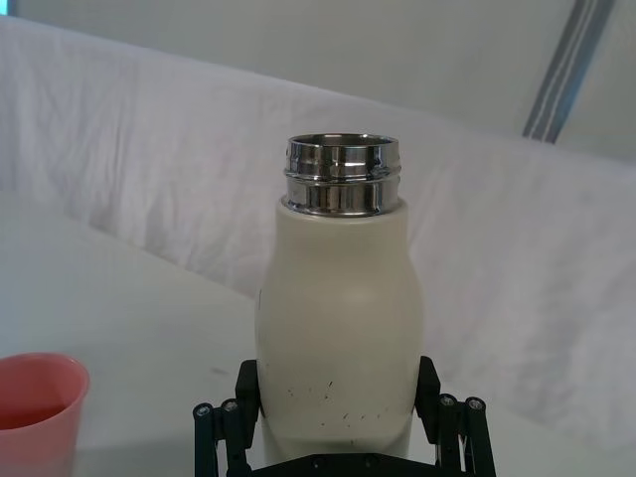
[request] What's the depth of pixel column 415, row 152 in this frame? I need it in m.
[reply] Maybe 0.507 m.
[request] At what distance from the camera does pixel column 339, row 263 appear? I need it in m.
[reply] 0.127 m or so.
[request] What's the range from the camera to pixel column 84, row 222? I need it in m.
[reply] 0.757 m or so.
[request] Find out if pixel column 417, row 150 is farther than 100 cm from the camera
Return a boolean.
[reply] False
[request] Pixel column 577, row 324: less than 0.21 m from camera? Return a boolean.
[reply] False
